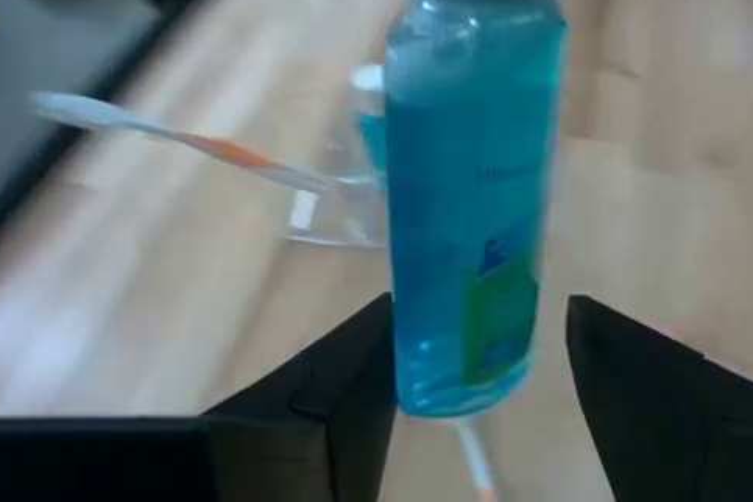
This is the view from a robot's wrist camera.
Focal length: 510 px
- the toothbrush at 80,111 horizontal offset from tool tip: 16.7 cm left
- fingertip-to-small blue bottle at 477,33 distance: 6.3 cm
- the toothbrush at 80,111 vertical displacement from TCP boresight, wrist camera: 2.8 cm up
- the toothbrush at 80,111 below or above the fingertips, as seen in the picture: above
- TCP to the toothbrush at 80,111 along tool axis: 12.5 cm
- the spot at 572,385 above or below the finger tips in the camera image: below
